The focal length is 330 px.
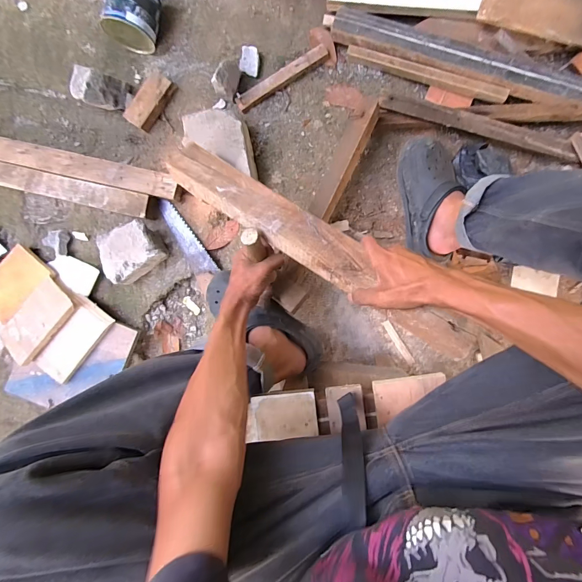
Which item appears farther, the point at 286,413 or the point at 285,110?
the point at 285,110

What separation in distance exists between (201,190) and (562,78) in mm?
744

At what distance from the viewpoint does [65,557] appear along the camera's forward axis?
0.951ft

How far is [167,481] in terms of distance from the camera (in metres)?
0.33

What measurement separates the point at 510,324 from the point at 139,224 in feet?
2.39

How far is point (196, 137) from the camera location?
0.73m

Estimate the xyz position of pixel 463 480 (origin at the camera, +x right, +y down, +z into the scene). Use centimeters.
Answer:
(17.6, 19.1, 33.0)

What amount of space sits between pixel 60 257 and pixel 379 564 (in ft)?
2.98

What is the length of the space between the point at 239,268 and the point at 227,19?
0.68 meters

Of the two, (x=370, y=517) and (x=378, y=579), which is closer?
(x=378, y=579)

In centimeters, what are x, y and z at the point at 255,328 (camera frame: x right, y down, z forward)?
(-6.4, 6.8, 62.3)

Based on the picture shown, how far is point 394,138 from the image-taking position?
2.439 feet

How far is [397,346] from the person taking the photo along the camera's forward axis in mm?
756

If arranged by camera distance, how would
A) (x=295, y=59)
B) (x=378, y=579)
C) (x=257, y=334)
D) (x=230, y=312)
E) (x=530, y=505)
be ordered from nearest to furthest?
(x=378, y=579) < (x=530, y=505) < (x=230, y=312) < (x=257, y=334) < (x=295, y=59)

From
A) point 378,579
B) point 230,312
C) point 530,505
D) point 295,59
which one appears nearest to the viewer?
point 378,579

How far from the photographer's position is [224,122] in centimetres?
71.9

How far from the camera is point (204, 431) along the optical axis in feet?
1.18

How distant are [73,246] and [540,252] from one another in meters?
0.98

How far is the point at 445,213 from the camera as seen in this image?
62.2 cm

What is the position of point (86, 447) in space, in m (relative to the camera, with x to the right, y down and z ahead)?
(-0.198, 0.151, 0.342)

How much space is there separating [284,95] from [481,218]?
538 mm

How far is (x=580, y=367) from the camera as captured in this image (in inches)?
10.39

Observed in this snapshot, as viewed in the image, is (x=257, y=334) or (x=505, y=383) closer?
(x=505, y=383)
